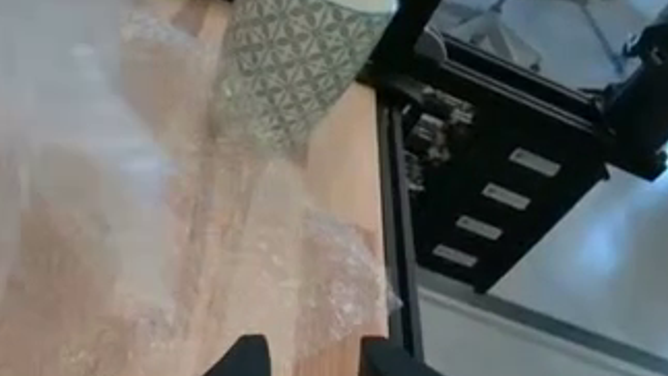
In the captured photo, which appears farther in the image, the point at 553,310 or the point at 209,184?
the point at 553,310

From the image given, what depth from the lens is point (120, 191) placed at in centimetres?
33.5

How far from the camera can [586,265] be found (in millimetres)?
2171

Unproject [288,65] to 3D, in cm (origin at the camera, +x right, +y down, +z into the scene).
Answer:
(-2.5, -6.5, 36.6)

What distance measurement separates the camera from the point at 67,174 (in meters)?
0.326

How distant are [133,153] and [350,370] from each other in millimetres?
164

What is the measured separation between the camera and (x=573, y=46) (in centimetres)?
331.9

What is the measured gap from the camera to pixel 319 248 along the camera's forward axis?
37.1 centimetres

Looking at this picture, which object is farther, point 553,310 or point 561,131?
point 553,310

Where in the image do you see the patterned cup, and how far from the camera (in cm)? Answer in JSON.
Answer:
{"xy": [300, 19], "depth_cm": 34.9}

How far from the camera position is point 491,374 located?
1.597 m

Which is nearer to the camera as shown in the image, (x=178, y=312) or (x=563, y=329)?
(x=178, y=312)

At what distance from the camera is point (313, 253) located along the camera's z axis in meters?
0.368

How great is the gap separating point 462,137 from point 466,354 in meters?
1.107

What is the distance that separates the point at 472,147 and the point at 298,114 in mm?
270

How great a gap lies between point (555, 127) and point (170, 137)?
36.2cm

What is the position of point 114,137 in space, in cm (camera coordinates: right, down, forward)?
(-12.1, -2.8, 36.3)

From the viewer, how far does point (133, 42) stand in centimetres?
43.9
